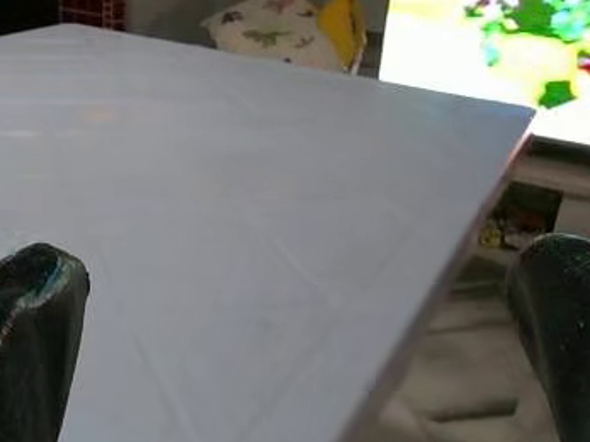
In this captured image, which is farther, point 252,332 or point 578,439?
point 252,332

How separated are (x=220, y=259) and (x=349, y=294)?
88mm

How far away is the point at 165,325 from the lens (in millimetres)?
367

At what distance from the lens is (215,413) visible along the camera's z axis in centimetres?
30.4

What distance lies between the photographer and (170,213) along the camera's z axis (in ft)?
1.633

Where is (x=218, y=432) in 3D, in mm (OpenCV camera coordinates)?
(-33, 91, 294)

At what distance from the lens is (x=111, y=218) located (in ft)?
1.585

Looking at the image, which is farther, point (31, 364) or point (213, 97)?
point (213, 97)

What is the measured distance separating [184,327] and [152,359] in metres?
0.032

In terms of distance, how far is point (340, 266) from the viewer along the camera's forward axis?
444 millimetres

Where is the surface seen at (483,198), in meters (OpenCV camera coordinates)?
(0.151, -0.019, 0.568)

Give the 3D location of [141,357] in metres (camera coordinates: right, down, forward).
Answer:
(-0.077, 0.068, 0.340)

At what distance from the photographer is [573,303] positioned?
0.087 meters

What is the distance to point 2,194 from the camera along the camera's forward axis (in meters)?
0.505

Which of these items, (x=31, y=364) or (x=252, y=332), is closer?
(x=31, y=364)

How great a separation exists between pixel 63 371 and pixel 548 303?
6.5cm

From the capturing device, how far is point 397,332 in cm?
37.7

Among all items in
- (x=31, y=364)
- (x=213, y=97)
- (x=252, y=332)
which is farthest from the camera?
(x=213, y=97)

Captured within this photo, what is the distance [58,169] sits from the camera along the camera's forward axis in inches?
22.06

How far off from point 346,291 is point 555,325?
0.324 metres

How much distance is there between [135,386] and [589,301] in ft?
0.878

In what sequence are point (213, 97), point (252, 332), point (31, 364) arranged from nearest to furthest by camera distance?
point (31, 364), point (252, 332), point (213, 97)

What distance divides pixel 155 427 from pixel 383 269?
0.197 meters
